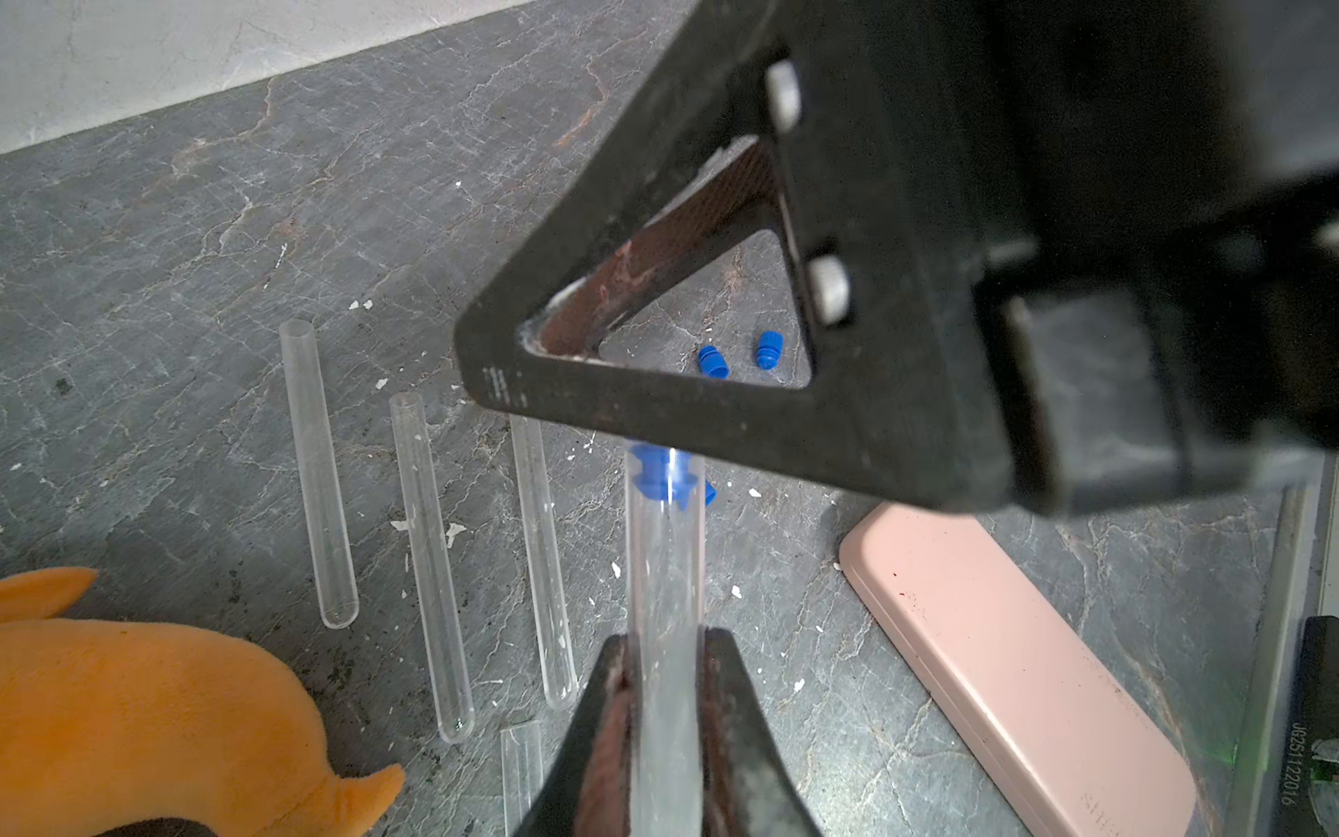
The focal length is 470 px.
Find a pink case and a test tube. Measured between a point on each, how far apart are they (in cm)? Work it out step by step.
Pink case: at (1085, 768), depth ≈ 20.0 cm
Test tube: at (332, 562), depth ≈ 21.3 cm
Offset across the image ≈ 34.0 cm
Depth offset = 21.3 − 20.0 = 1.3 cm
Distance = √(offset across the image² + depth offset²) = √(34.0² + 1.3²) = 34.0 cm
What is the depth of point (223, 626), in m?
0.198
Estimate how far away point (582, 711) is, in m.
0.073
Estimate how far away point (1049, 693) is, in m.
0.212
